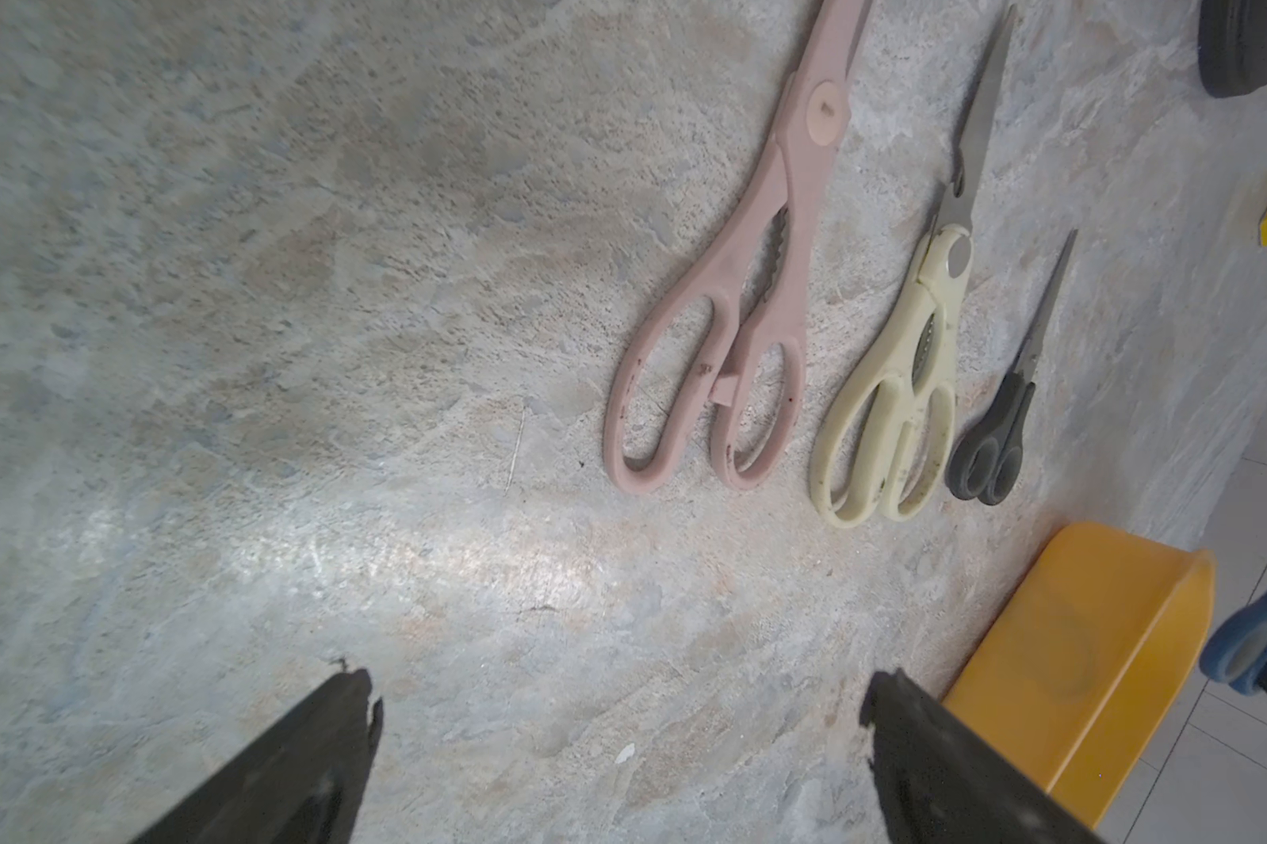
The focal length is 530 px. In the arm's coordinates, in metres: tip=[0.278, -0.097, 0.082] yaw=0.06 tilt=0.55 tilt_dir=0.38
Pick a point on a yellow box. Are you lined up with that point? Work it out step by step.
Yellow box: pixel (1068, 683)
Going straight down, the gripper lands at: (500, 512)
Gap right in the picture ≈ 0.308 m
Gap up in the picture ≈ -0.169 m
Picture right, in the arm's axes = (cos(yaw), sin(yaw)) = (cos(0.06), sin(0.06)) = (0.998, 0.060)
Picture up, in the arm's axes = (-sin(yaw), cos(yaw)) = (-0.060, 0.998)
Move = gap right × picture right + gap up × picture up = 0.308 × (0.998, 0.060) + (-0.169) × (-0.060, 0.998) = (0.318, -0.150) m
Goal = tip + move = (0.278, -0.097) + (0.318, -0.150) = (0.596, -0.247) m
Length of the move = √(0.318² + (-0.150)²) = 0.352 m
Lined up (within 0.02 m)? 0.352 ≥ 0.02, so no
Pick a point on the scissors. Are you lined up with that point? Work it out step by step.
Scissors: pixel (809, 122)
Going straight down, the gripper lands at: (500, 512)
Gap right in the picture ≈ 0.098 m
Gap up in the picture ≈ 0.100 m
Picture right, in the arm's axes = (cos(yaw), sin(yaw)) = (cos(0.06), sin(0.06)) = (0.998, 0.060)
Picture up, in the arm's axes = (-sin(yaw), cos(yaw)) = (-0.060, 0.998)
Move = gap right × picture right + gap up × picture up = 0.098 × (0.998, 0.060) + 0.100 × (-0.060, 0.998) = (0.092, 0.106) m
Goal = tip + move = (0.278, -0.097) + (0.092, 0.106) = (0.370, 0.009) m
Length of the move = √(0.092² + 0.106²) = 0.140 m
Lined up (within 0.02 m)? 0.140 ≥ 0.02, so no
